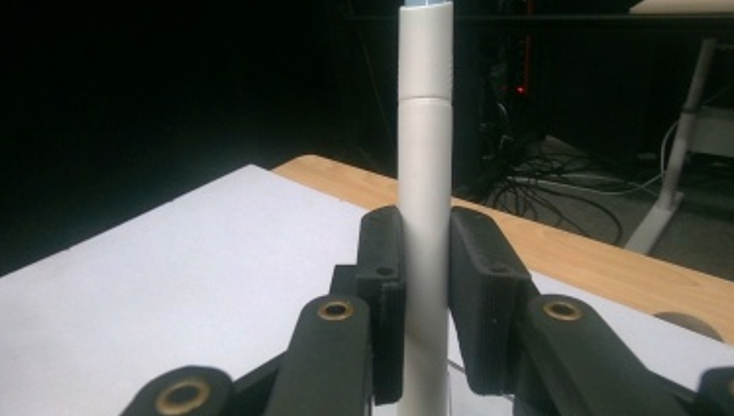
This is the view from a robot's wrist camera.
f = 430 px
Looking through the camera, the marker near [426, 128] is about 9cm away.
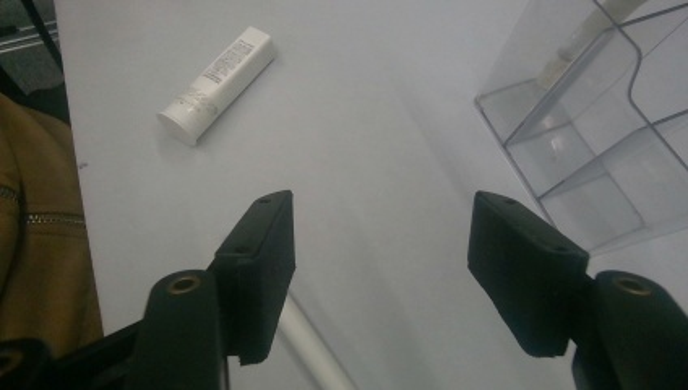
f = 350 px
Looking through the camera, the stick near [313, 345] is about 18cm away.
